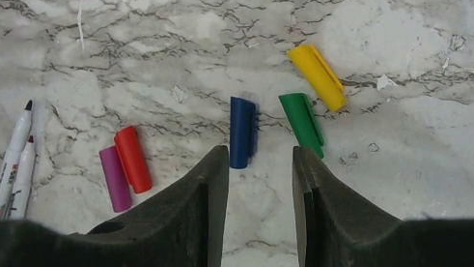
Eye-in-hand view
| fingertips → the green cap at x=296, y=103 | 67 millimetres |
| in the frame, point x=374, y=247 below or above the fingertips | below |
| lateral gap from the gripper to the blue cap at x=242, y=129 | left 13 millimetres |
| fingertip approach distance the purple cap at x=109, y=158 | 46 millimetres |
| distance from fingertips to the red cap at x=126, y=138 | 120 millimetres |
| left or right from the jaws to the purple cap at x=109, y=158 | left |
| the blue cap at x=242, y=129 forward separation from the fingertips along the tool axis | 48 millimetres |
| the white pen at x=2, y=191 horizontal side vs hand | left |
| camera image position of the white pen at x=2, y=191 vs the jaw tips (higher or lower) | lower |
